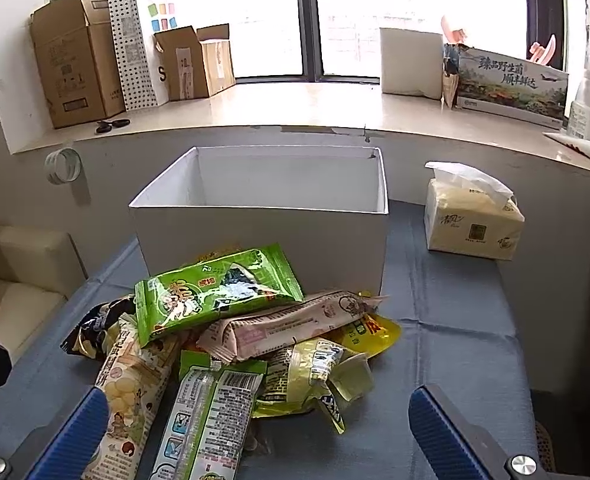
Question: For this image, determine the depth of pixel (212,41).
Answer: It's roughly 0.905 meters from the lens.

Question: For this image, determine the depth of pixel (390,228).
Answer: It's roughly 0.551 meters from the lens.

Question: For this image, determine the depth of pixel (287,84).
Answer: It's roughly 1.012 meters from the lens.

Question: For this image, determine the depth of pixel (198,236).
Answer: It's roughly 0.392 meters from the lens.

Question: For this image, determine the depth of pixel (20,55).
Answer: It's roughly 0.719 meters from the lens.

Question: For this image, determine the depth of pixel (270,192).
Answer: It's roughly 0.572 meters from the lens.

